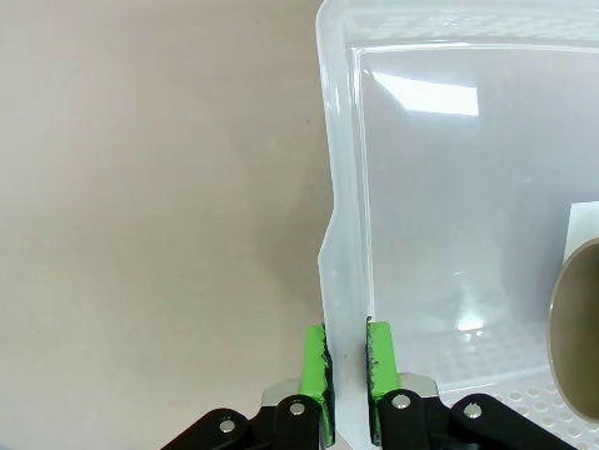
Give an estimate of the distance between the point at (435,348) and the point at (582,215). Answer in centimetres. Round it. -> 11 cm
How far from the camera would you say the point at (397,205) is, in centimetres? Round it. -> 20 cm
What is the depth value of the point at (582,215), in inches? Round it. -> 8 in
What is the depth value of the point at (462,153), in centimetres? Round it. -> 19 cm
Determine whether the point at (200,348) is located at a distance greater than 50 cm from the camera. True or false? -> False
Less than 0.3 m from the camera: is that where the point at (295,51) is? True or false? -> True
